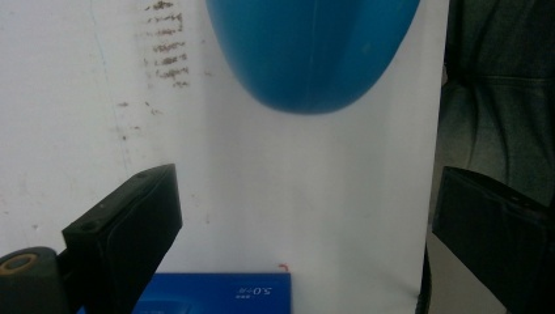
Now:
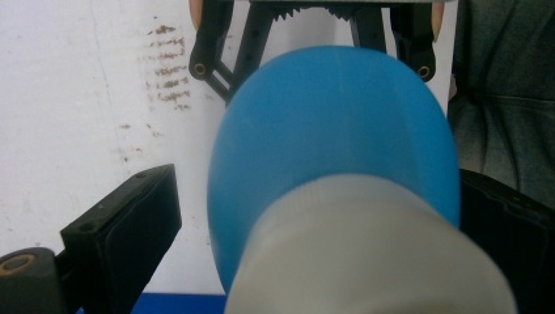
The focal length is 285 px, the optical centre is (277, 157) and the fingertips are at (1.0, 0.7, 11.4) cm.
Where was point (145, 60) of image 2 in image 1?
[143, 37]
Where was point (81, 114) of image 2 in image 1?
[78, 92]
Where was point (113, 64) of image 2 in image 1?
[110, 41]
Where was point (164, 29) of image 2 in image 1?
[161, 4]
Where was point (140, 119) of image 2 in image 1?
[138, 97]
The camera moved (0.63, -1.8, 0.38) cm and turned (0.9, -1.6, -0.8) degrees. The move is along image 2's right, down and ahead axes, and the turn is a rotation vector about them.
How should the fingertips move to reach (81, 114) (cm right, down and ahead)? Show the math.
In image 1: (78, 92)
Lens distortion: small
With the camera's turn undone = (78, 92) rotated by (-0.9, 1.6, 0.8) degrees = (91, 95)
Disparity in y = 95 - 114 = -19 px
Pixels from centre = 95 - 157 = -62 px
Depth = (focal length · move down - pixels from centre · move ahead) / disparity = (285 · (-1.8) - (-62) · 0.38) / (-19) = (-513 - (-23.56)) / (-19) = -489.44 / (-19) = 25.8 cm
Right of the camera ≈ -18.0 cm
Down from the camera ≈ -3.9 cm
From the fingertips = (right, down, depth) - fingertips = (-18.0, -3.9, 25.8) - (1.0, 0.7, 11.4) = (-19.0, -4.6, 14.4) cm
Between the fingers? no
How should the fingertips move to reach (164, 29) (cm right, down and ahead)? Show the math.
In image 1: (161, 4)
Lens distortion: small
With the camera's turn undone = (161, 4) rotated by (-0.9, 1.6, 0.8) degrees = (173, 10)
Disparity in y = 10 - 29 = -19 px
Pixels from centre = 10 - 157 = -147 px
Depth = (focal length · move down - pixels from centre · move ahead) / disparity = (285 · (-1.8) - (-147) · 0.38) / (-19) = (-513 - (-55.86)) / (-19) = -457.14 / (-19) = 24.1 cm
Right of the camera ≈ -9.7 cm
Down from the camera ≈ -10.9 cm
From the fingertips = (right, down, depth) - fingertips = (-9.7, -10.9, 24.1) - (1.0, 0.7, 11.4) = (-10.7, -11.6, 12.7) cm
Between the fingers? no
